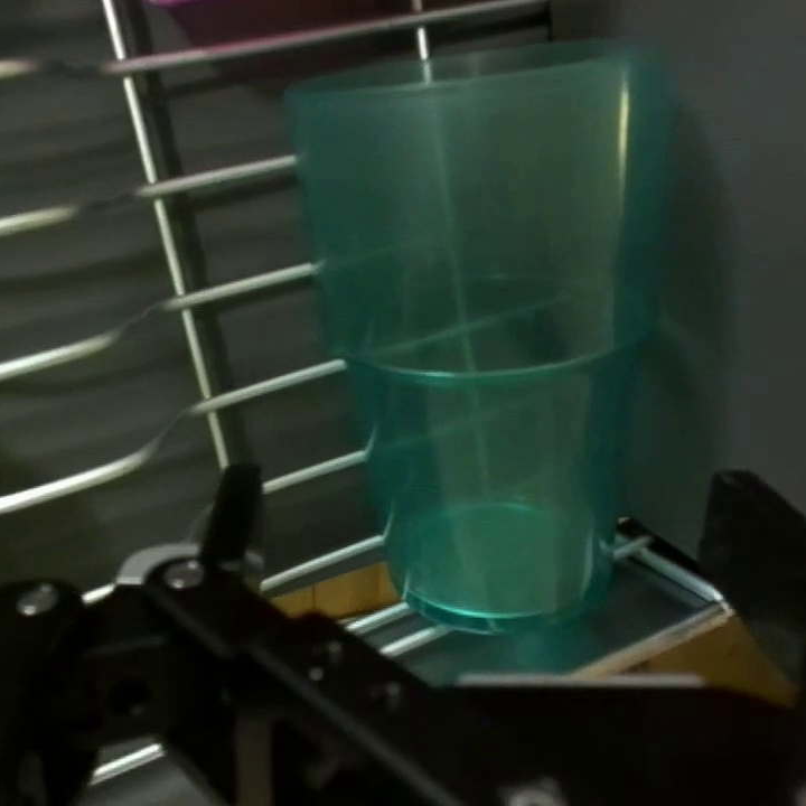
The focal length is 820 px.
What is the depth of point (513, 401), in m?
0.193
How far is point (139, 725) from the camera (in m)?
0.116
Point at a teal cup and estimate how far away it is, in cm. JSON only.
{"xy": [488, 336], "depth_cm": 18.6}
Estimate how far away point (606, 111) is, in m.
0.164
